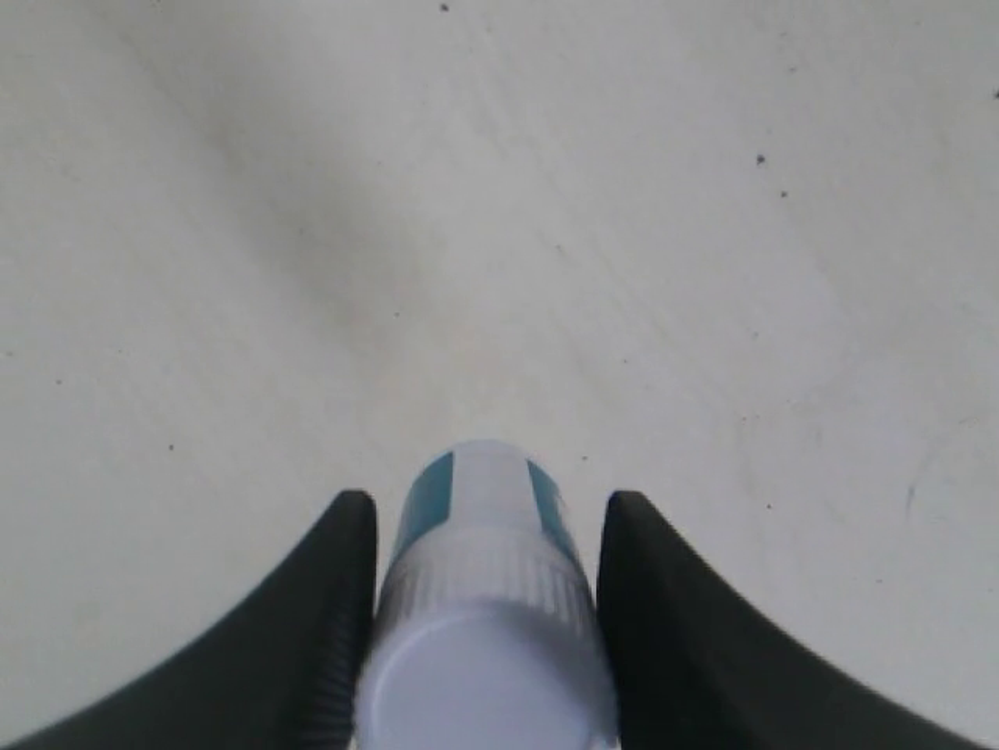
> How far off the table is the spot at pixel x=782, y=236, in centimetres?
It's 0.0 cm up.
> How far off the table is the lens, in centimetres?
The camera is at 20.1 cm.
